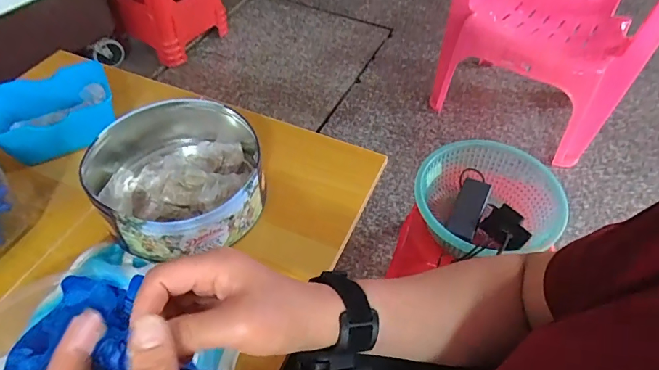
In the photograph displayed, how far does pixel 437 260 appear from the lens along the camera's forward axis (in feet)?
2.39

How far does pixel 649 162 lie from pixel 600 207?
0.726 ft

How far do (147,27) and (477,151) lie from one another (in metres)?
1.07

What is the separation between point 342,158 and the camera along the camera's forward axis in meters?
0.56

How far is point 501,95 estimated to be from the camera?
1343 millimetres

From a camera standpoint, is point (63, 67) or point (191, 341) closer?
point (191, 341)

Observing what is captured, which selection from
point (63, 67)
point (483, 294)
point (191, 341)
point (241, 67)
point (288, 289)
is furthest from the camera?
point (241, 67)

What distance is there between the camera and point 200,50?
4.804 ft

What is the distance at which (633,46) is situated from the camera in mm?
964

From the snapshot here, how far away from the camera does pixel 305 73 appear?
140.6 centimetres

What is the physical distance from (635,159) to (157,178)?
1221 millimetres

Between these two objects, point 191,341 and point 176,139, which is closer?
point 191,341

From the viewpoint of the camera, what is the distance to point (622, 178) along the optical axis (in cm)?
113.6

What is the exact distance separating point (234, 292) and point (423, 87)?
118.4 cm

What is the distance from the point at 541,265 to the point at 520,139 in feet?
3.04

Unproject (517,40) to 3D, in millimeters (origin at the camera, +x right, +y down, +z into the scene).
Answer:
(461, -353, 1067)

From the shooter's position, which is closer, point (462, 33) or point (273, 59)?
point (462, 33)

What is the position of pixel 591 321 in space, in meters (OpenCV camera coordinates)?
(0.156, 0.081, 0.259)

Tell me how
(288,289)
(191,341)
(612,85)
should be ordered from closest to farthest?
(191,341) → (288,289) → (612,85)

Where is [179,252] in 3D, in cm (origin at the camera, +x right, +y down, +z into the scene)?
(-15.6, 7.0, 45.5)

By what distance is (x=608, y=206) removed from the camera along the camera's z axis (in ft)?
3.56

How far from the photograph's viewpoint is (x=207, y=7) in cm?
141.5

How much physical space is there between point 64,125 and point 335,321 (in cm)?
43.7
